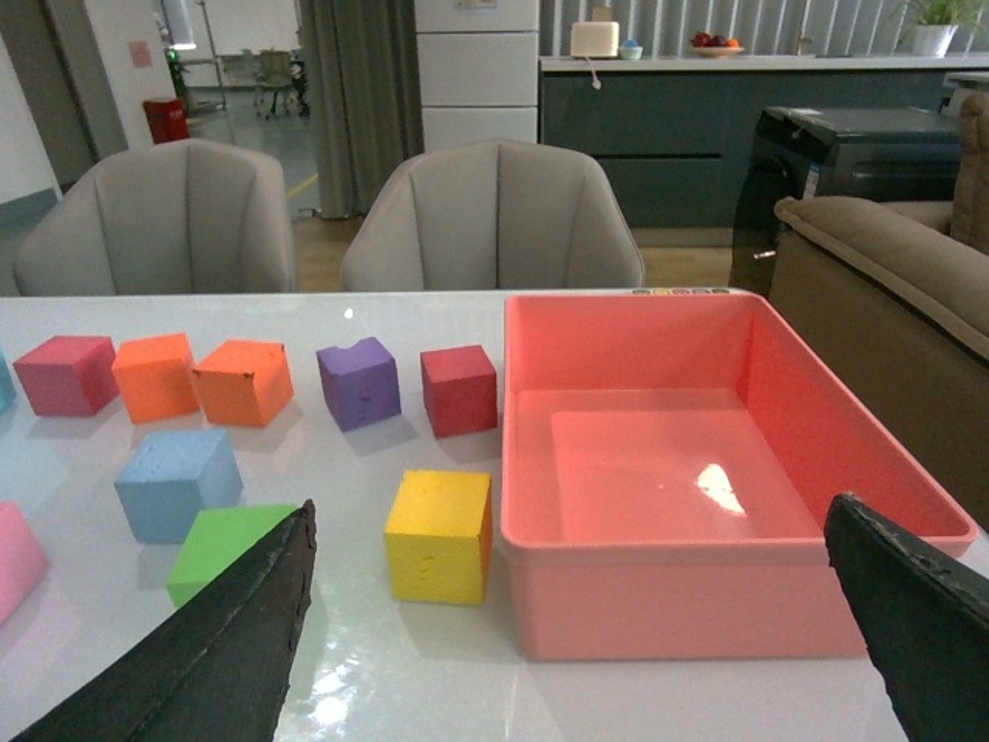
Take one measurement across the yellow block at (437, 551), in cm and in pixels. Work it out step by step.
Real size ≈ 8.3 cm
Endpoints: (434, 600), (442, 472)
Size in pixels = √((442 − 434)² + (600 − 472)²) = 128 px
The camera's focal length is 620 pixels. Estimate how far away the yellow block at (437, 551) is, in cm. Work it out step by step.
Depth = focal length × real size ÷ size in pixels = 620 × 8.3 ÷ 128 = 40.2 cm
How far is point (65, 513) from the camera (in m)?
0.488
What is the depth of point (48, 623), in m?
0.399
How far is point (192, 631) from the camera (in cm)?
7.1
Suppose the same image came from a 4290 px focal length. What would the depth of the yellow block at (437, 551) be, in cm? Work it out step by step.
Depth = focal length × real size ÷ size in pixels = 4290 × 8.3 ÷ 128 = 278.2 cm
